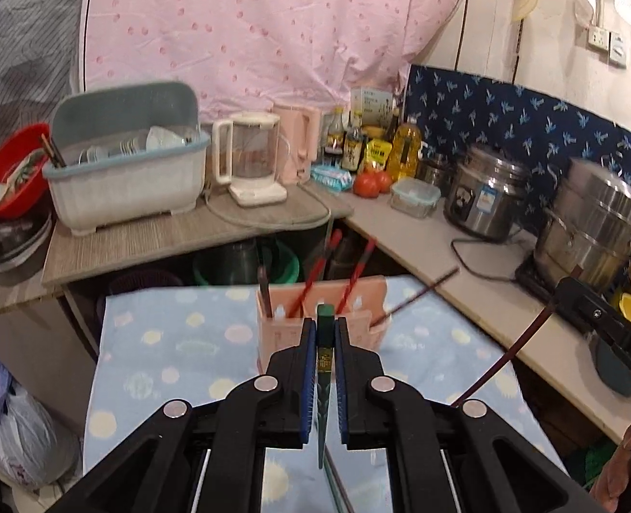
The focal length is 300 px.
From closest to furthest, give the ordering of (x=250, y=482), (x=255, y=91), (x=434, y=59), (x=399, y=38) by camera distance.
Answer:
(x=250, y=482) < (x=255, y=91) < (x=399, y=38) < (x=434, y=59)

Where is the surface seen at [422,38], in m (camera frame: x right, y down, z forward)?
(0.463, -0.957, 0.987)

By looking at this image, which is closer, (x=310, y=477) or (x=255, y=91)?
(x=310, y=477)

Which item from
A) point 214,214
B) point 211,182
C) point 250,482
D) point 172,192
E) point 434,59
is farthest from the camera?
point 434,59

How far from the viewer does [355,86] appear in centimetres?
110.2

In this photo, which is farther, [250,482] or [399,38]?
[399,38]

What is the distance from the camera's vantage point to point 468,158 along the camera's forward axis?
79.6cm

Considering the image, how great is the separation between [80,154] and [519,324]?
3.779 ft

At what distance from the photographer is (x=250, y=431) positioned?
0.06m

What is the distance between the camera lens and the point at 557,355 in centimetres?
45.4

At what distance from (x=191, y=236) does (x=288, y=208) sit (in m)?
0.27

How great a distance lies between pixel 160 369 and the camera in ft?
1.31

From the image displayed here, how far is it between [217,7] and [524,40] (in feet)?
3.71

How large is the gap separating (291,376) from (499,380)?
0.54m

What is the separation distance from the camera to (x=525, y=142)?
0.81 metres

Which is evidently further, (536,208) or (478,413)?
(536,208)

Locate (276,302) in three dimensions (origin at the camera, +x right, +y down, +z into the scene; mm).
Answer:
(-53, 63, 398)

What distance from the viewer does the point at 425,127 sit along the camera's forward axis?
3.926ft

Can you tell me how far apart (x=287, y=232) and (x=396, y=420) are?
1.00 meters

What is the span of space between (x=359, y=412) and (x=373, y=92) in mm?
1329

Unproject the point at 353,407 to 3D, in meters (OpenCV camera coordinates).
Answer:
(0.010, 0.042, 0.074)

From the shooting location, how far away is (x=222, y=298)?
557mm

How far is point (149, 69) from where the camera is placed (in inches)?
24.14
